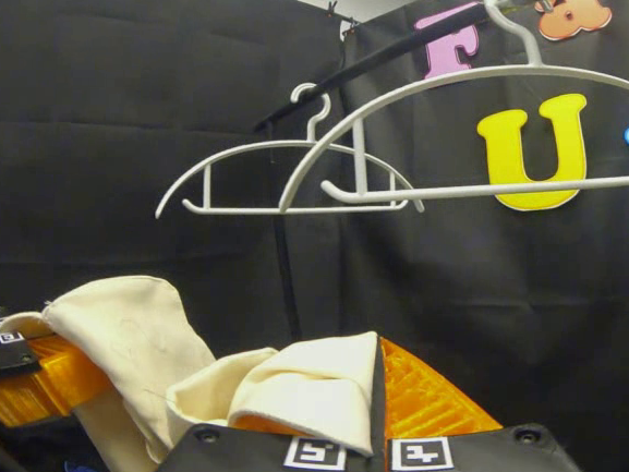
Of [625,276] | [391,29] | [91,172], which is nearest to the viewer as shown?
[625,276]

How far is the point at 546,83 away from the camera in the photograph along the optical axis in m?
0.654

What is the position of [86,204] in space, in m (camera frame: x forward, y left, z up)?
(0.744, 0.584, 0.065)

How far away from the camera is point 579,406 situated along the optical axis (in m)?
0.576

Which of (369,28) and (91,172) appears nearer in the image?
(91,172)

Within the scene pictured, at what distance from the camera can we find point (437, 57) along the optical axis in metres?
0.894

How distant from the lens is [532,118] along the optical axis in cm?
69.6

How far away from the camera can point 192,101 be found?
2.907ft

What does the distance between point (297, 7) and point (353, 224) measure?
3.160 feet

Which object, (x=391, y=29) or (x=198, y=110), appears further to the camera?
(x=391, y=29)

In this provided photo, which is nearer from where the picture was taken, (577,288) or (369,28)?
(577,288)

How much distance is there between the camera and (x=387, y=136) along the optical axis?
1.046 m

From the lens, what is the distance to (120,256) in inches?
31.15

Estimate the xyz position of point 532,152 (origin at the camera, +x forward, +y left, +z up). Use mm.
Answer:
(704, -530, 222)

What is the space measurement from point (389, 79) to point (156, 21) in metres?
0.812

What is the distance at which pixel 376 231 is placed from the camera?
3.378ft

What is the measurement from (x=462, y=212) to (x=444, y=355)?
1.464ft

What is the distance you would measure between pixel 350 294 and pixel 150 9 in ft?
3.970

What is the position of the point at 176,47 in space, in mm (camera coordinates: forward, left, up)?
(841, 446, 611)

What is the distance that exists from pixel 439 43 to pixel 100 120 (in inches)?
41.02

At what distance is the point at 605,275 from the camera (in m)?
0.570

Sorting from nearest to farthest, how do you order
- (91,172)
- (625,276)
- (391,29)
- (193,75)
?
(625,276) → (91,172) → (193,75) → (391,29)

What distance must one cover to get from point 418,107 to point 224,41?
673mm
